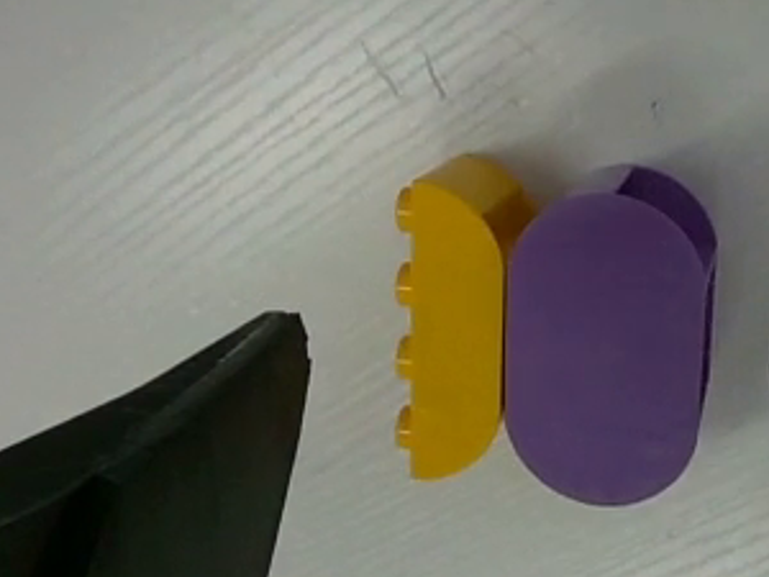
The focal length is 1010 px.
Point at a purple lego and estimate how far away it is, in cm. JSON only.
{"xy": [608, 321], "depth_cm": 19.1}
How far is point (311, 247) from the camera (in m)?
0.239
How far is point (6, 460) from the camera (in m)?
0.091
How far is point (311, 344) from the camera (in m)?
0.244
